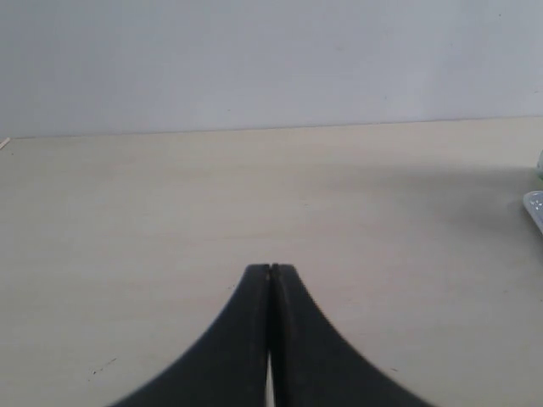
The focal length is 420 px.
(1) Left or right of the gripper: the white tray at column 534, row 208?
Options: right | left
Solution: right
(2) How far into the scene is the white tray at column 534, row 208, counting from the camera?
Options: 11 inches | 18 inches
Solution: 18 inches
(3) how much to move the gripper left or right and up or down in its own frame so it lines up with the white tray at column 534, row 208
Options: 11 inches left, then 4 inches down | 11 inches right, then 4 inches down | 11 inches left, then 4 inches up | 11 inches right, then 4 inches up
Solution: 11 inches right, then 4 inches down
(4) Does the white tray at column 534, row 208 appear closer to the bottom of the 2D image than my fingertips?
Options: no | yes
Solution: no
